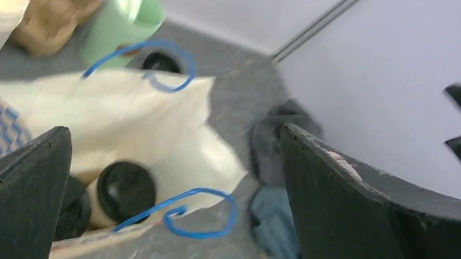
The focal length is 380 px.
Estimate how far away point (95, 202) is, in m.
0.487
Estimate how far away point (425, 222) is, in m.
0.062
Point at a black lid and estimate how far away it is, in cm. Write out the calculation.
Location: (125, 184)
Edges: (98, 202), (150, 176)
Span in the image = sqrt((150 - 98)^2 + (202 - 176)^2) = 58 px
True span: about 8.2 cm
Distance from the camera = focal length * true span / span in the image = 380 * 8.2 / 58 = 53.7 cm
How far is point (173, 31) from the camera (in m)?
0.990
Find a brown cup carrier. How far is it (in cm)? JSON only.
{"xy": [61, 7], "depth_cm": 70.0}
